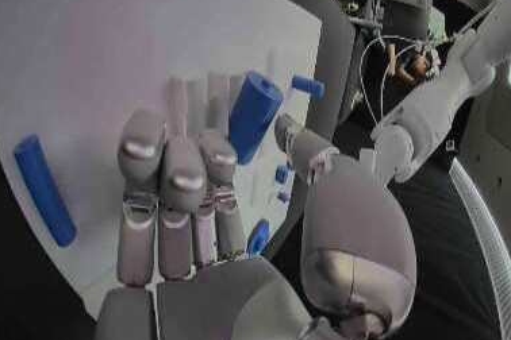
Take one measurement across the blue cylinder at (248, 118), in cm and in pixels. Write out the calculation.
Physical size ≈ 3.4 cm
Edges: (231, 110), (268, 128)
Apparent size = √((268 − 231)² + (128 − 110)²) = 41 px
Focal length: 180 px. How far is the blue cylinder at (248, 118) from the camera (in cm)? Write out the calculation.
Depth = focal length × physical size ÷ apparent size = 180 × 3.4 ÷ 41 = 14.9 cm
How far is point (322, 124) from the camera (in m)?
0.481
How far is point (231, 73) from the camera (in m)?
0.154
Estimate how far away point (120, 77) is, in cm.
8.7
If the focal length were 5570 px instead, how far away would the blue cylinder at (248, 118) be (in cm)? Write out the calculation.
Depth = focal length × physical size ÷ apparent size = 5570 × 3.4 ÷ 41 = 461.9 cm
